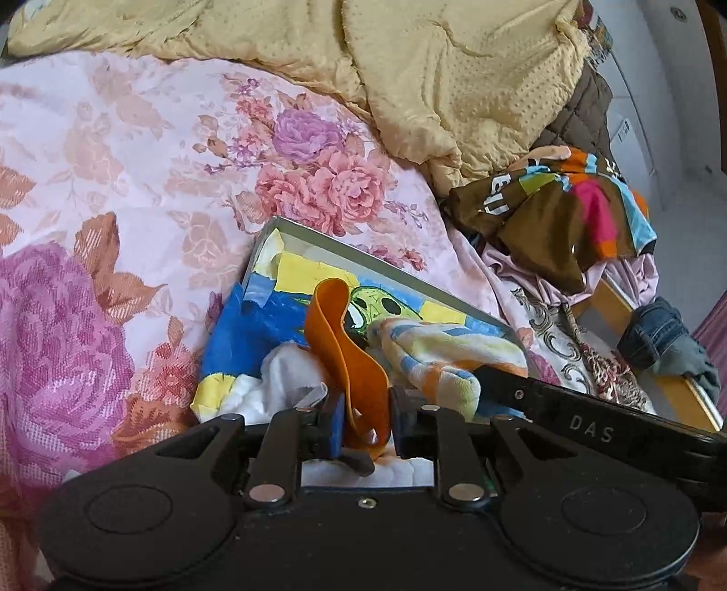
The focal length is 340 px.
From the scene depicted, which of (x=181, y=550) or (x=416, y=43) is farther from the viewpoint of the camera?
(x=416, y=43)

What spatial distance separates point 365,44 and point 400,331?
2.264 ft

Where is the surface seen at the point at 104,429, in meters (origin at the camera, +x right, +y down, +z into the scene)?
(-0.126, 0.055, 0.119)

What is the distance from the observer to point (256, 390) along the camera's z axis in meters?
0.16

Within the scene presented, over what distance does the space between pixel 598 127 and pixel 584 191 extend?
0.38 meters

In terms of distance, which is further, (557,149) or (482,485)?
(557,149)

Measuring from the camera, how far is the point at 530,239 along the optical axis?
0.58 m

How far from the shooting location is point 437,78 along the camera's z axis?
73.2 centimetres

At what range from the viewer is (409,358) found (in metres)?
0.21

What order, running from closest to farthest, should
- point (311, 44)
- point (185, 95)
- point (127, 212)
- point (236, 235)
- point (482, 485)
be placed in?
point (482, 485) < point (127, 212) < point (236, 235) < point (185, 95) < point (311, 44)

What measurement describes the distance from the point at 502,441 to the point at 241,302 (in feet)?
0.58

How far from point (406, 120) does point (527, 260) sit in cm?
34.8

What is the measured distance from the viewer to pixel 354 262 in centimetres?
38.0

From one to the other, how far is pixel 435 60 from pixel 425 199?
47.6 cm

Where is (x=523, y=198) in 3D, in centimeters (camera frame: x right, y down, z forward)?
(32.9, -24.5, 64.1)

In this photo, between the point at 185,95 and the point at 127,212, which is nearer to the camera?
the point at 127,212

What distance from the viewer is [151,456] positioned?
64 millimetres

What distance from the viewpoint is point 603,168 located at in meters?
0.67

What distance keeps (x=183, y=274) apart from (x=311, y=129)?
0.41 meters

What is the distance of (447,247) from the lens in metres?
0.61

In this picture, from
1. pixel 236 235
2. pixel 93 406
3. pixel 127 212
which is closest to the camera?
pixel 93 406

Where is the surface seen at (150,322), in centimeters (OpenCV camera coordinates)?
(-12.5, 0.5, 16.6)

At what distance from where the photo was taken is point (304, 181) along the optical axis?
460 mm
